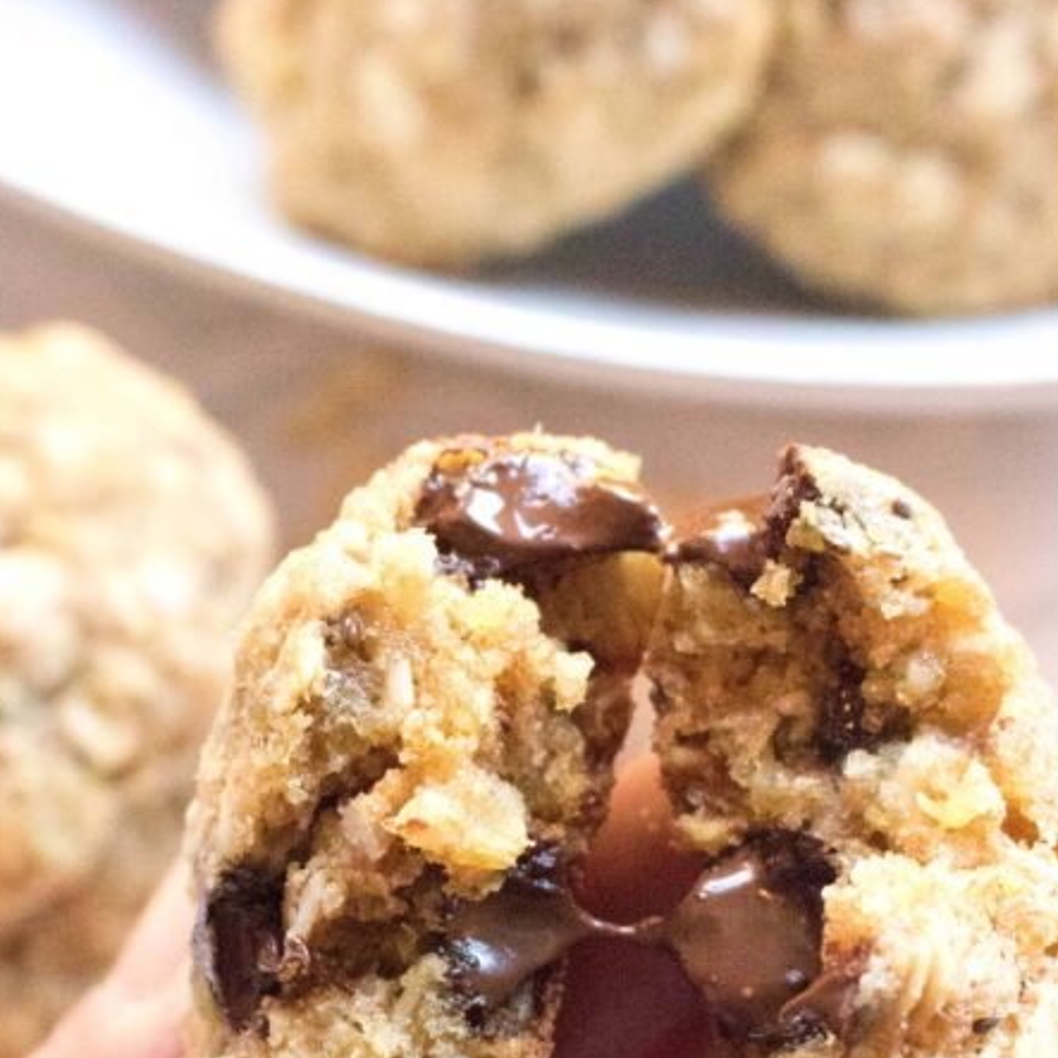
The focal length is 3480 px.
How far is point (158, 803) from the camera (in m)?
0.310
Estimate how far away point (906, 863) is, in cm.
22.5
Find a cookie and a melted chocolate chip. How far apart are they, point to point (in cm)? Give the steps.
Cookie: at (397, 889), depth ≈ 23.0 cm
Melted chocolate chip: at (533, 514), depth ≈ 22.8 cm
Offset in the image plane ≈ 2.6 cm
Depth offset = 23.0 - 22.8 = 0.2 cm
Straight-line distance = √(offset in the image plane² + depth offset²) = √(2.6² + 0.2²) = 2.6 cm
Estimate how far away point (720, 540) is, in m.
0.229
